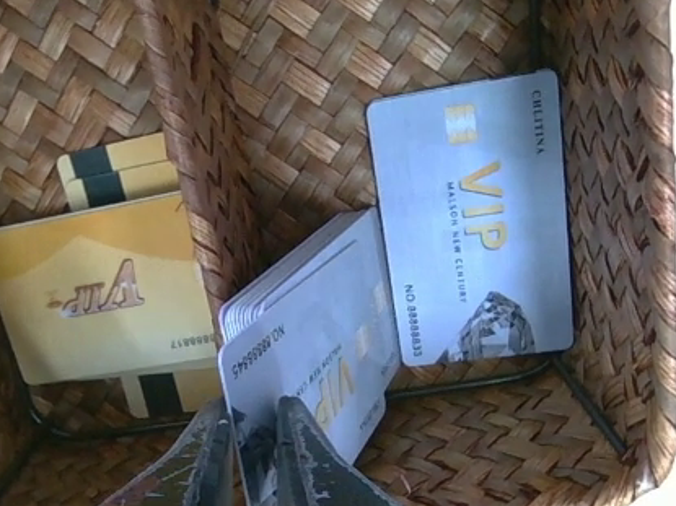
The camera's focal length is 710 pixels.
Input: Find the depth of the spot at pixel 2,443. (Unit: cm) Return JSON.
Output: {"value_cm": 21.7}
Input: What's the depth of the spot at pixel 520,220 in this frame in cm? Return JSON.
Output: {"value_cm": 21.6}
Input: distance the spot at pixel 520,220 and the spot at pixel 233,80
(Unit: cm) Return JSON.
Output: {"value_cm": 9.5}
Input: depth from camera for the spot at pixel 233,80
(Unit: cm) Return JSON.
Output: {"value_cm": 21.3}
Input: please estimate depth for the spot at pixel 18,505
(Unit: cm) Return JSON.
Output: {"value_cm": 20.6}
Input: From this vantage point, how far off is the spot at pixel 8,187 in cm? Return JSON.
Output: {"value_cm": 22.1}
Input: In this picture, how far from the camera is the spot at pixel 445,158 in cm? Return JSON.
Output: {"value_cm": 21.4}
